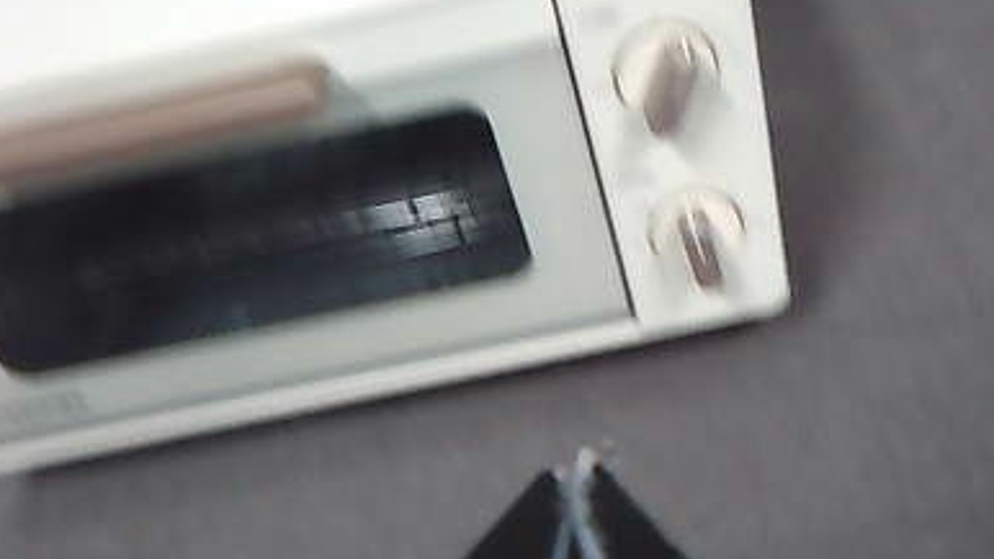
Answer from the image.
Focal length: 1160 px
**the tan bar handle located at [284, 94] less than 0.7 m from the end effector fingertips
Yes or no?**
Yes.

